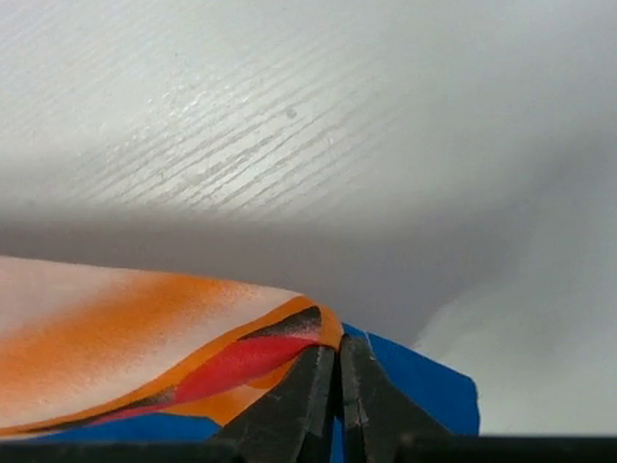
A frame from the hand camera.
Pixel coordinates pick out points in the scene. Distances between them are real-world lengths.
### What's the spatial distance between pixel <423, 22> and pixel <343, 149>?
approx 54mm

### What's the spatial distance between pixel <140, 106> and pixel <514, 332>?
approx 173mm

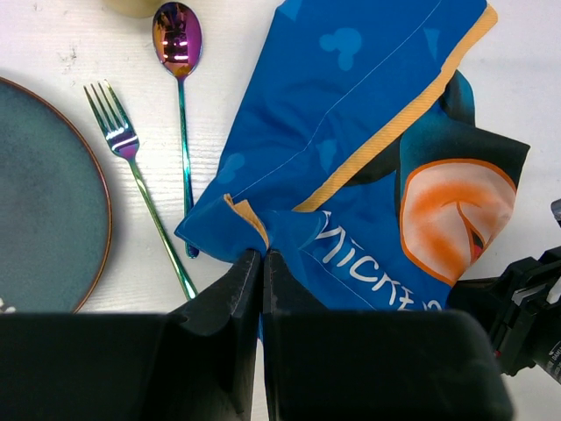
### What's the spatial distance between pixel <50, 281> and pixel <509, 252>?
approx 447mm

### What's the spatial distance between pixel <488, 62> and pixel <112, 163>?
approx 391mm

